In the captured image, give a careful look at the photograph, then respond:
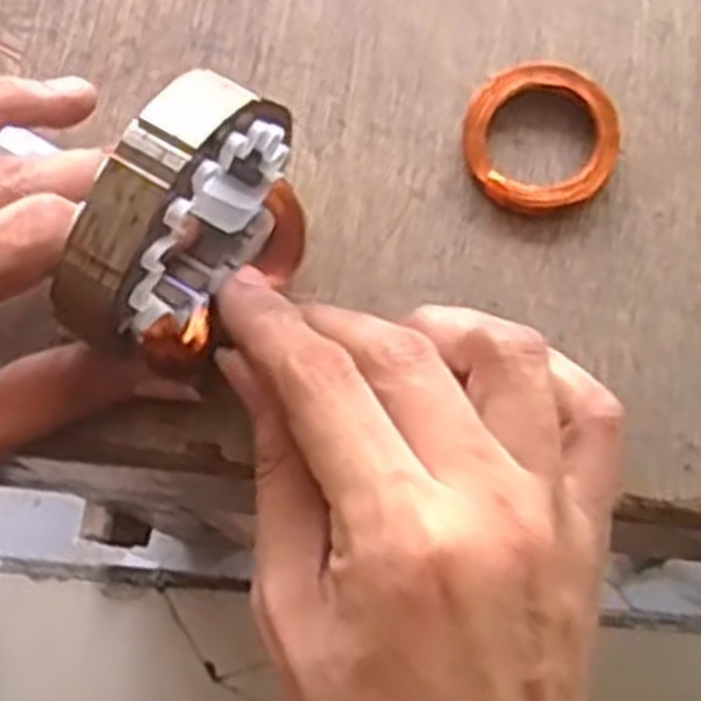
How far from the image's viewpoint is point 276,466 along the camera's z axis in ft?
0.917

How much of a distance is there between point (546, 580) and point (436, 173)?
0.123 metres

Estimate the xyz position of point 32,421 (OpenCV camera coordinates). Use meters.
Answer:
(-0.081, 0.017, 0.294)

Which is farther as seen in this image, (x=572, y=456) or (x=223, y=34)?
(x=223, y=34)

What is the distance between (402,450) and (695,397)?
95mm

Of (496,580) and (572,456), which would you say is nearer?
(496,580)

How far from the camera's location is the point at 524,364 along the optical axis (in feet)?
0.875

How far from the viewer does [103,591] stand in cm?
79.4

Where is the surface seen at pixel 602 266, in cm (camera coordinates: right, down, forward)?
(7.1, -2.4, 31.3)

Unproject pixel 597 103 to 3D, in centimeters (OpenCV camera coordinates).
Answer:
(7.2, -7.1, 31.4)

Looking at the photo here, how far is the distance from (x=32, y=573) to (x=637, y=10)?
61.8 centimetres

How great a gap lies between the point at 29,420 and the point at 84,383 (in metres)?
0.016

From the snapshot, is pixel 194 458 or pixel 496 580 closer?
pixel 496 580

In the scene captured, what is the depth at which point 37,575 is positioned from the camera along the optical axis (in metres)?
0.807

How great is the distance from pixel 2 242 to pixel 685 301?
0.181 metres

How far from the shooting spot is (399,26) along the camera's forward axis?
0.334 metres

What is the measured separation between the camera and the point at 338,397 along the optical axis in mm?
258

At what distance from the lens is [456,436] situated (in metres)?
0.260

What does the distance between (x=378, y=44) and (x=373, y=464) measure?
0.145m

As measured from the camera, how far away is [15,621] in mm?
795

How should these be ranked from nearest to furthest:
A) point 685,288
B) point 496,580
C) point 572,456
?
point 496,580 → point 572,456 → point 685,288

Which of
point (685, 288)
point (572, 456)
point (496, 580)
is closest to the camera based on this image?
point (496, 580)

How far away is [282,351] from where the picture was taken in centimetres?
26.9
